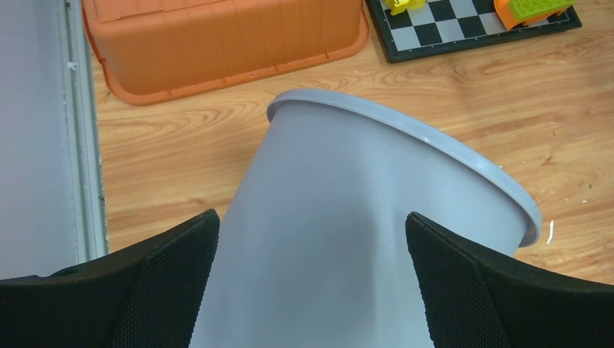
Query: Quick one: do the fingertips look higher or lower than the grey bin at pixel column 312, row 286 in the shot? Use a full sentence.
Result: In the shot, the fingertips appear higher than the grey bin at pixel column 312, row 286.
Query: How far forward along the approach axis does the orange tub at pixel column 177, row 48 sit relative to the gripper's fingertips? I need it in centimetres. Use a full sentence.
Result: Measured along the approach axis, the fingertips are short of the orange tub at pixel column 177, row 48 by 27.1 cm.
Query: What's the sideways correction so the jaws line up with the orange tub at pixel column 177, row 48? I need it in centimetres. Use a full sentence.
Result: Seen from the wrist camera, the orange tub at pixel column 177, row 48 is offset from the fingertips by 16.5 cm to the left.
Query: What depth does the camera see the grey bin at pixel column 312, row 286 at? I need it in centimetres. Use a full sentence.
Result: The camera is separated from the grey bin at pixel column 312, row 286 by 16.9 cm.
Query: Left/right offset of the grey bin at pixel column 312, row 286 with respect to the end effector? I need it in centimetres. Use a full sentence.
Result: Measured sideways from the fingers, the position of the grey bin at pixel column 312, row 286 is 0.1 cm to the right.
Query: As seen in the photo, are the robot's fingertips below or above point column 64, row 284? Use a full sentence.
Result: In the photo, the robot's fingertips are above point column 64, row 284.
